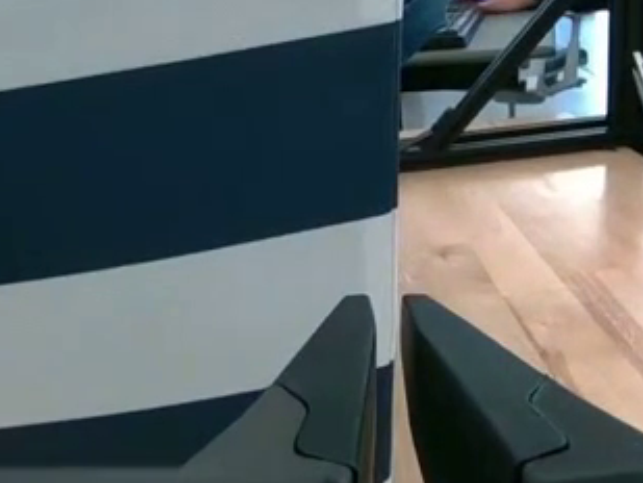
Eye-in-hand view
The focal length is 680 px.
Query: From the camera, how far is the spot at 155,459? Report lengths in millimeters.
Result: Roughly 278 millimeters from the viewpoint.
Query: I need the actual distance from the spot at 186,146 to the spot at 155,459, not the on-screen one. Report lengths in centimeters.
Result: Close to 13.7 centimeters.
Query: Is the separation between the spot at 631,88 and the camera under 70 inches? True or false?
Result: True.
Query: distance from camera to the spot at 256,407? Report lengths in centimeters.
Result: Around 7.0 centimeters.
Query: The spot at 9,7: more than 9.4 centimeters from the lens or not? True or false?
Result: True.
